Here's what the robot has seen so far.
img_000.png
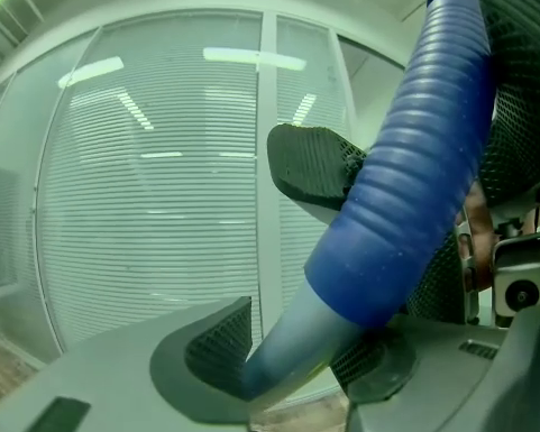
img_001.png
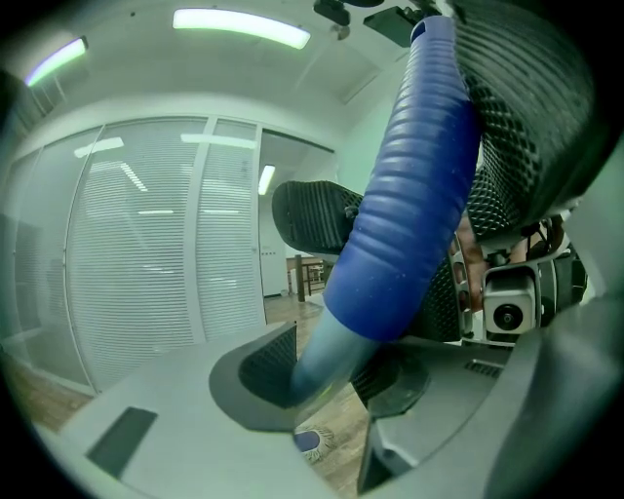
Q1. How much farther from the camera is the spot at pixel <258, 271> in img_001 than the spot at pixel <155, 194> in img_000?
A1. 18.0 inches

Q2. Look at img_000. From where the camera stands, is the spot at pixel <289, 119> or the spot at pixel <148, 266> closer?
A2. The spot at pixel <148, 266>

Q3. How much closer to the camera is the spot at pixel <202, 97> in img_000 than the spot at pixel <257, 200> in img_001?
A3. 18.8 inches

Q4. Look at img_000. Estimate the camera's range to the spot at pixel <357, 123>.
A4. 31.1 inches

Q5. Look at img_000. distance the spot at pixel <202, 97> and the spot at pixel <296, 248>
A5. 31.3 inches

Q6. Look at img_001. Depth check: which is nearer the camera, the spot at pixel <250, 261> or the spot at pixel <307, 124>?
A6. The spot at pixel <250, 261>

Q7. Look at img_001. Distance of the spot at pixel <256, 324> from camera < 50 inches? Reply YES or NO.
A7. YES

